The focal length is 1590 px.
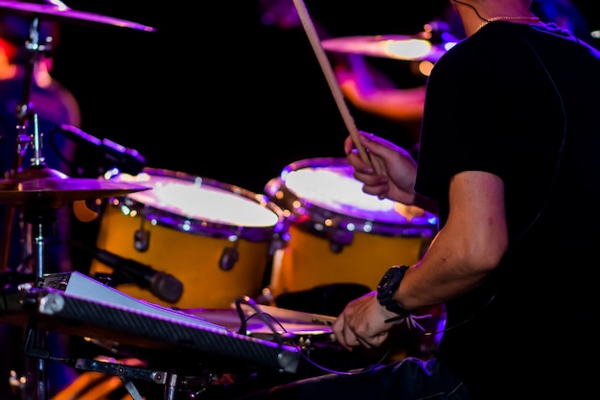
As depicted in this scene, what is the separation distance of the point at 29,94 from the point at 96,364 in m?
2.50

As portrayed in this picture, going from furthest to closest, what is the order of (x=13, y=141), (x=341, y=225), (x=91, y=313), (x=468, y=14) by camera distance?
(x=13, y=141) → (x=341, y=225) → (x=468, y=14) → (x=91, y=313)

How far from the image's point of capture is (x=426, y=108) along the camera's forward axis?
10.7 feet

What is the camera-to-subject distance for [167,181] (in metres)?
6.80

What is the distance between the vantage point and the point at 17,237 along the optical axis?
709 cm

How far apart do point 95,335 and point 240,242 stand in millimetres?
2926

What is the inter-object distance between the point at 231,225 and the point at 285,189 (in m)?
0.79

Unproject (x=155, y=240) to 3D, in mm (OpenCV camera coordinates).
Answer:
(-524, 146, 5777)

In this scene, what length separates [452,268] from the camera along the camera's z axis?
3.10 m

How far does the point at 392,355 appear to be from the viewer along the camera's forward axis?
5793 millimetres

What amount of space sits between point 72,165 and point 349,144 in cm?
126

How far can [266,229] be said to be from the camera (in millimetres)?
6117

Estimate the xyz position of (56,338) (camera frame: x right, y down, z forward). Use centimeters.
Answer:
(-112, 63, 729)

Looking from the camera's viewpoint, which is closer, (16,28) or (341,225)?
(341,225)

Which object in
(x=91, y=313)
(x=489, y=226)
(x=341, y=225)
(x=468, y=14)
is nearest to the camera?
(x=91, y=313)

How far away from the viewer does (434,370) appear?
11.3 ft

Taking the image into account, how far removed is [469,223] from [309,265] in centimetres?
333

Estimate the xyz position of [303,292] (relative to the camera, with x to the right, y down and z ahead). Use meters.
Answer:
(0.01, 0.32, 5.53)

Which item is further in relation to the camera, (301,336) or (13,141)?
(13,141)

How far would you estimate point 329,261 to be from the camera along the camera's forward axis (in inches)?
246

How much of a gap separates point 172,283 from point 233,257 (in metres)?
1.30

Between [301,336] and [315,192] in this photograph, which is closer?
[301,336]

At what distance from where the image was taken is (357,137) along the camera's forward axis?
4348 millimetres
